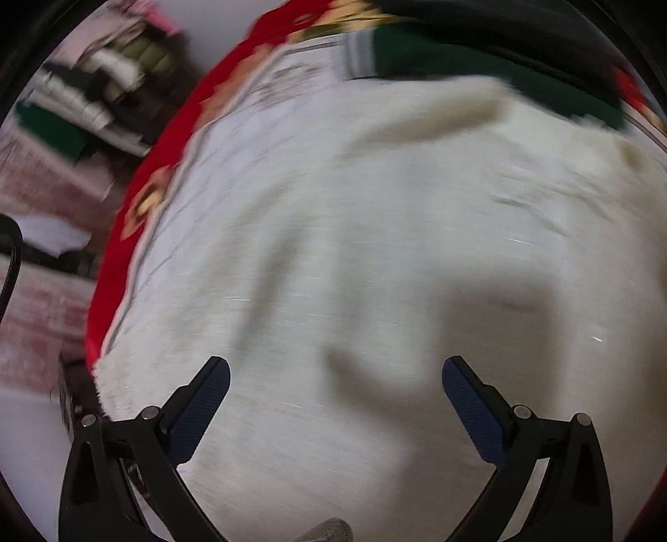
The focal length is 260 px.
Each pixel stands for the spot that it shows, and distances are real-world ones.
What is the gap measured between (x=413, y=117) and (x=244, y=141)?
223mm

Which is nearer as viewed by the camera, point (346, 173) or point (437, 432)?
point (437, 432)

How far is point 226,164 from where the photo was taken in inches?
11.60

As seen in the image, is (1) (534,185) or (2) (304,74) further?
(2) (304,74)

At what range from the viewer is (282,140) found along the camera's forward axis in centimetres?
26.3

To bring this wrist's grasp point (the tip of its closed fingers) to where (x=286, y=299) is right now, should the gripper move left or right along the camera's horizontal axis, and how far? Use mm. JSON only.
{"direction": "left", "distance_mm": 38}

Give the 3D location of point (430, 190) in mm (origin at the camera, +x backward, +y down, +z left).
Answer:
(-166, -63, -67)

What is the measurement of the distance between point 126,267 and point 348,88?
0.456 m

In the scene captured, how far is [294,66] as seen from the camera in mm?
314

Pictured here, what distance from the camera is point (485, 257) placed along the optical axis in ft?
0.459

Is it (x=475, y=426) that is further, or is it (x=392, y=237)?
(x=392, y=237)

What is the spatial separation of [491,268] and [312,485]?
0.619ft

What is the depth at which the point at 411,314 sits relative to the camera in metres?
0.150

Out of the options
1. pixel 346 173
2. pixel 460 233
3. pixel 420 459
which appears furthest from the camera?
pixel 346 173

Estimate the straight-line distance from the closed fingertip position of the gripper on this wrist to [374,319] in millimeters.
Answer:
37

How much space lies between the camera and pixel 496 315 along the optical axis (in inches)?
5.12

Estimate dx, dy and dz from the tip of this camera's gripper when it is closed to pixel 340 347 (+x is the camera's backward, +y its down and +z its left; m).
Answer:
(-0.030, 0.009, -0.003)

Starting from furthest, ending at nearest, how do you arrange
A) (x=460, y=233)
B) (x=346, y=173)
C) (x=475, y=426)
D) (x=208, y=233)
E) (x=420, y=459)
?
(x=208, y=233) → (x=346, y=173) → (x=460, y=233) → (x=420, y=459) → (x=475, y=426)

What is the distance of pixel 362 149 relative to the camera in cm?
20.9

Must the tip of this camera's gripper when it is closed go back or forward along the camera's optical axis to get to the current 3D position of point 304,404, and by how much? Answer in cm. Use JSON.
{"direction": "forward", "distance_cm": 2.6}

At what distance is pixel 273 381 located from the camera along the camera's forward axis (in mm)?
170

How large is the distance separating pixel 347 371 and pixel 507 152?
0.202 meters

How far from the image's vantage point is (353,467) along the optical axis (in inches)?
5.15

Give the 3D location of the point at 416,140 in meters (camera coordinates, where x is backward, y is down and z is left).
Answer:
(-0.185, -0.117, -0.067)

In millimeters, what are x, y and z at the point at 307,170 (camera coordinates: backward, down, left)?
(-234, -107, 29)

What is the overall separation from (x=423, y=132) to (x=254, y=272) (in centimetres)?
19.6

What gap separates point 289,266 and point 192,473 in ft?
0.838
